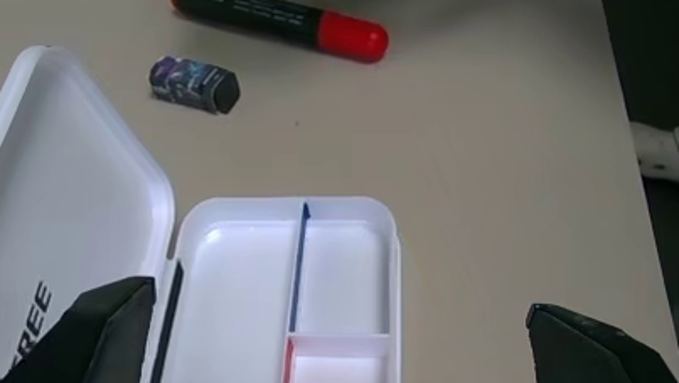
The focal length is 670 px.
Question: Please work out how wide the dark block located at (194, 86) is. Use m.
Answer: 0.022 m

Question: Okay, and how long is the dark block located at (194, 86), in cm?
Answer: 4.4 cm

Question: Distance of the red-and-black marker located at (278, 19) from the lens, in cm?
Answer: 32.9 cm

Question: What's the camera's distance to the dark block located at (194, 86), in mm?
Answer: 312 mm

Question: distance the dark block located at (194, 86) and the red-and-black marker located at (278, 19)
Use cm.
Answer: 5.8 cm

